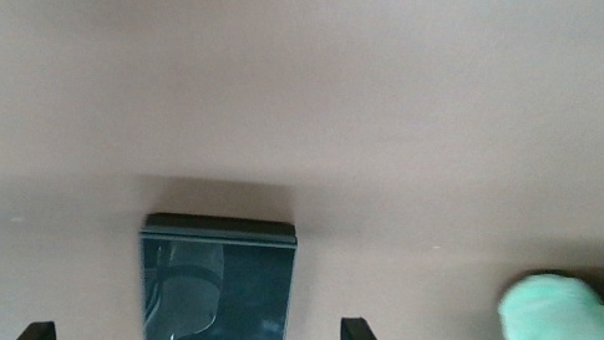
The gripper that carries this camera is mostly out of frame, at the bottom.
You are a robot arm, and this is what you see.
In its own frame, the gripper should go toward the phone located at <197, 328> by 0.6 cm to the left and 4.0 cm down.
The fingertips would draw level with the phone located at <197, 328> after a forward move of 8.0 cm.
